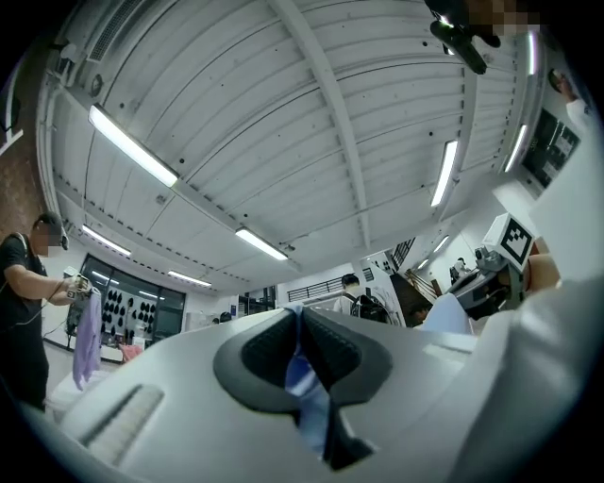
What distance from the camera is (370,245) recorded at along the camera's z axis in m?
3.41

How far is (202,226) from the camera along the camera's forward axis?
7.288 feet

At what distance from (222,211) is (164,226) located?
1.29 m

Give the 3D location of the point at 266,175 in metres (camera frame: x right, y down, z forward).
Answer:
(-0.374, -0.785, 1.685)

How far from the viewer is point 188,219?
202.6 cm

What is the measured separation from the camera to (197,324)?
11.996 ft

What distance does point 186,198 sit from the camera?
4.867 feet

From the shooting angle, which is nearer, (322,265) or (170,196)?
(170,196)

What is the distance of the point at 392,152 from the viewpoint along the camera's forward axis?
1.52 meters

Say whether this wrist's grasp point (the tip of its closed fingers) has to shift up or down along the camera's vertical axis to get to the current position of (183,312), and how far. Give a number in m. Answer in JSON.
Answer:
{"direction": "down", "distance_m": 2.550}

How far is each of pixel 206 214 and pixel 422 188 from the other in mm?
3618

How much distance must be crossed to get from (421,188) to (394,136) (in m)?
1.33

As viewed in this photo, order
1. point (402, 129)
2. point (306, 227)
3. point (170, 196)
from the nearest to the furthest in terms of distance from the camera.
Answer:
1. point (402, 129)
2. point (170, 196)
3. point (306, 227)

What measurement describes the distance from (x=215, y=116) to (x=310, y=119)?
948 mm

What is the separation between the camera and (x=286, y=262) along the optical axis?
3.41 meters

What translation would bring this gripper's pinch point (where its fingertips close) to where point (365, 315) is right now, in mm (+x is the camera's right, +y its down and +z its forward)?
(567, 591, 920)

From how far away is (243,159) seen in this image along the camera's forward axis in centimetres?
146.3

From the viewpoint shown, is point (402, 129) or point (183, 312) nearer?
point (402, 129)

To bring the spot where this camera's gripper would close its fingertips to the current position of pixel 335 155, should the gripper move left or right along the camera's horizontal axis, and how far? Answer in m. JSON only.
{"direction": "right", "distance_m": 0.464}

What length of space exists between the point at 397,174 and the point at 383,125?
87.2 cm

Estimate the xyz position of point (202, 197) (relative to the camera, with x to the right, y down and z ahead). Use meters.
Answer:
(-1.297, -0.563, 1.723)

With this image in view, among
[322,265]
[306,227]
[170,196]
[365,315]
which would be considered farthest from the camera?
[322,265]

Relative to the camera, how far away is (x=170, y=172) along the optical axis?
1.04 metres

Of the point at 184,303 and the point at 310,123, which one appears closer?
the point at 310,123

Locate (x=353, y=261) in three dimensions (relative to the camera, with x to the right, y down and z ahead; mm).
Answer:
(1453, 601, 3458)

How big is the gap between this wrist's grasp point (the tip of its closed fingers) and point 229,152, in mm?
1771

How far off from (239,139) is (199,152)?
48.9 centimetres
